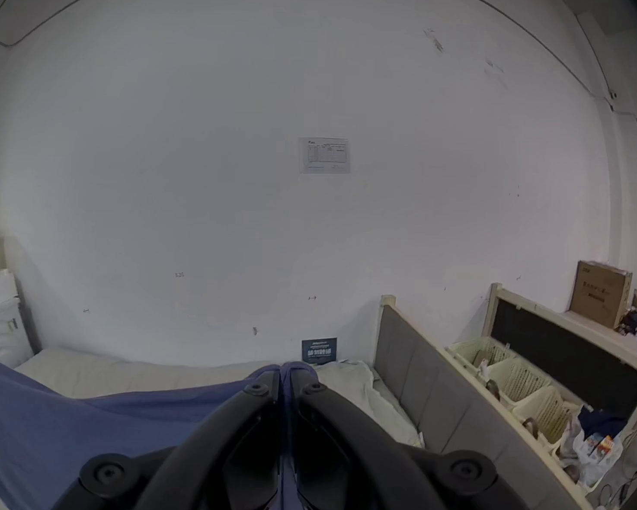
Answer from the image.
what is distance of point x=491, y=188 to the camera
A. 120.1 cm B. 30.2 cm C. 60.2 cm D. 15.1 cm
A.
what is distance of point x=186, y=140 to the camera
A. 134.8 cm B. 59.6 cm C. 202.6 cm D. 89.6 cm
D.
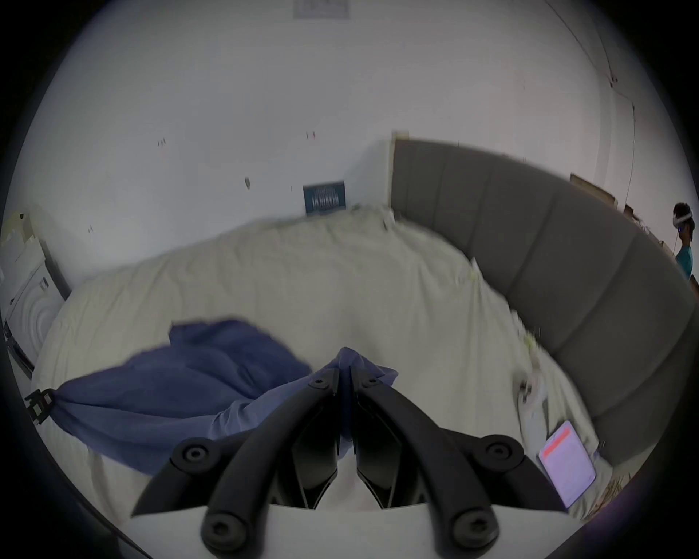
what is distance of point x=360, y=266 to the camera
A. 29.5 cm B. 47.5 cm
B.
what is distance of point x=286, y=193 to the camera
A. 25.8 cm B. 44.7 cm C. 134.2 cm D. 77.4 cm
D.
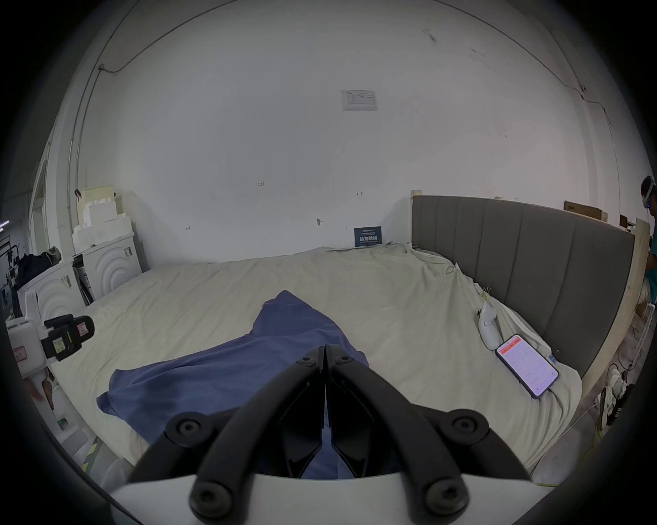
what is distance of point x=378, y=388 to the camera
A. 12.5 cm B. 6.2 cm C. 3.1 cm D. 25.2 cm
B.
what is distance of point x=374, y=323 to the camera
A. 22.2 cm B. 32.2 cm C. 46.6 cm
C.
